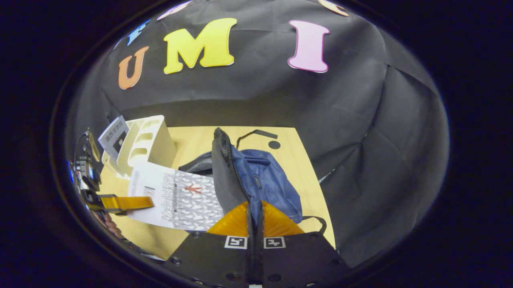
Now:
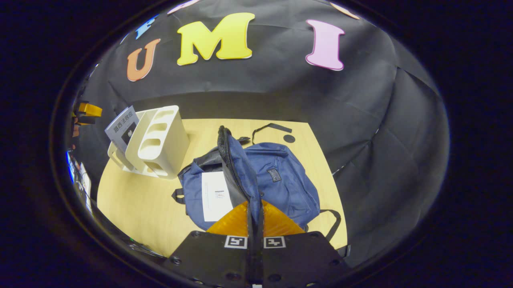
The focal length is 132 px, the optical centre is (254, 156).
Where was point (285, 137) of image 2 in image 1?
[270, 143]
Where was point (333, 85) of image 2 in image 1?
[318, 89]
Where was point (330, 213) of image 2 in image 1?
[315, 219]
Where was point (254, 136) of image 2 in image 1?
[239, 143]
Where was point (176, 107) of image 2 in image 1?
[162, 117]
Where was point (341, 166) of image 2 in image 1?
[332, 169]
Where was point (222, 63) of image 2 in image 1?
[205, 71]
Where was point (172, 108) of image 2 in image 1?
[158, 117]
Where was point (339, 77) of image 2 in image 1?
[325, 79]
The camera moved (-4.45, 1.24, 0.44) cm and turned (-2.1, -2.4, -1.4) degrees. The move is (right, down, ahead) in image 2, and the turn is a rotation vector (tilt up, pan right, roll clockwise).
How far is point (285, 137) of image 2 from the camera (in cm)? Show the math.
Match in image 1: (270, 143)
Lens distortion: small
Without the rotation = (270, 143) rotated by (2.1, 2.4, 1.4) degrees = (276, 138)
Shift in x = 276 - 285 = -9 px, too small to triangulate
Depth ≈ 59.9 cm
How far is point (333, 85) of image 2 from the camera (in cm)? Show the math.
Match in image 1: (318, 89)
Lens distortion: too large to triangulate
Depth ≈ 44.0 cm
